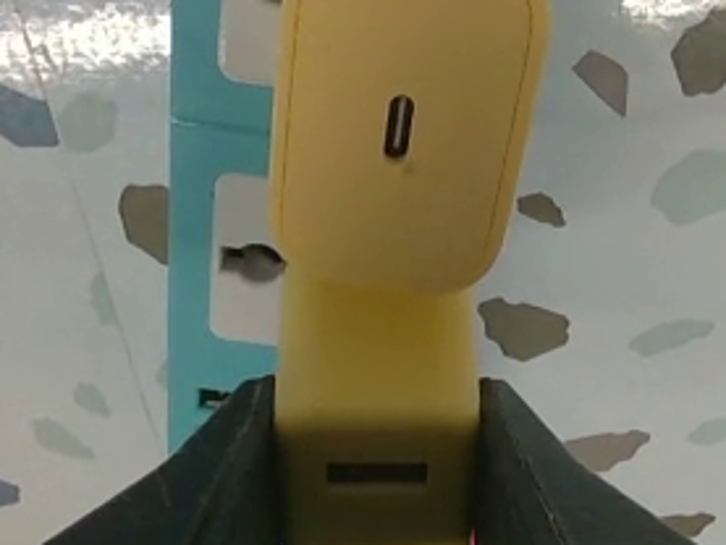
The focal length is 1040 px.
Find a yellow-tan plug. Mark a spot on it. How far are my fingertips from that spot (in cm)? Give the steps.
Where the fingertips would meet: pixel (377, 404), depth ~ 14.9 cm
Yellow-tan plug: pixel (415, 3), depth ~ 10.3 cm
Forward = object depth - fingertip depth = 10.3 - 14.9 = -4.6 cm
Right of the fingertips ~ 0.4 cm
Down from the fingertips ~ -4.6 cm
Straight-line distance = sqrt(forward**2 + right**2 + down**2) = sqrt((-4.6)**2 + 0.4**2 + (-4.6)**2) = 6.5 cm
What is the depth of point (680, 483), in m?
0.237
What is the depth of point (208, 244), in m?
0.172
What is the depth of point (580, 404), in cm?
22.5
